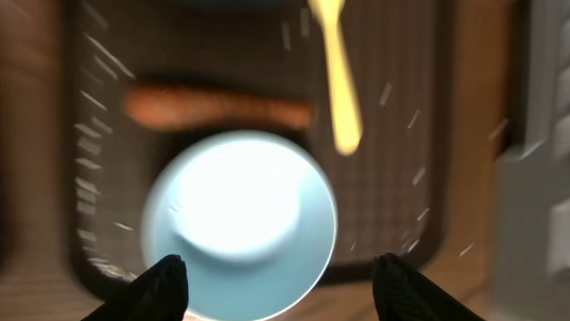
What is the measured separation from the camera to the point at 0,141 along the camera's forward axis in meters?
0.22

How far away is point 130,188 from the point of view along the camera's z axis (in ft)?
0.79

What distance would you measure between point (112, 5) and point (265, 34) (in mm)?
107

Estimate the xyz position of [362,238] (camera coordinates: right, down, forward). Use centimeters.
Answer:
(6.5, 6.6, 29.7)

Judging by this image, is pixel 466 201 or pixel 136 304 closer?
pixel 136 304

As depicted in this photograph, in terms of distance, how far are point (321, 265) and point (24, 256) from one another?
0.20 m

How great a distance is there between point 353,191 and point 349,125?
0.181 ft

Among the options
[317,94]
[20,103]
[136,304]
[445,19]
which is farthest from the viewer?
[445,19]

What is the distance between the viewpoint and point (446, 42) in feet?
0.98

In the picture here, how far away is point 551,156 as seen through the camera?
28.4cm

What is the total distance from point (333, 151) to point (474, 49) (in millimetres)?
168

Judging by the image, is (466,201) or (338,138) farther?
(466,201)

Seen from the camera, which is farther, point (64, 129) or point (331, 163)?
point (331, 163)

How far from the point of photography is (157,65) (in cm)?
23.8

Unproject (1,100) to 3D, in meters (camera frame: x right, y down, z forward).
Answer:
(-0.182, -0.038, 0.214)

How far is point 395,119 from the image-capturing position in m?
0.30

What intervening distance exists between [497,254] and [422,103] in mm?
160

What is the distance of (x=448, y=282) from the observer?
0.33 meters

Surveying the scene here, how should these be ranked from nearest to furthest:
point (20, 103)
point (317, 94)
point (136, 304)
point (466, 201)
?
point (136, 304) < point (20, 103) < point (317, 94) < point (466, 201)

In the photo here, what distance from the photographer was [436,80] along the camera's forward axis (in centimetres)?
30.1

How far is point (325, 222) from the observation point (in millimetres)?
267

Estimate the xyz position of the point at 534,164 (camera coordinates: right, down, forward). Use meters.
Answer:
(0.212, 0.004, 0.298)

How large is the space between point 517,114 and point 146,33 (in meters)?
0.32
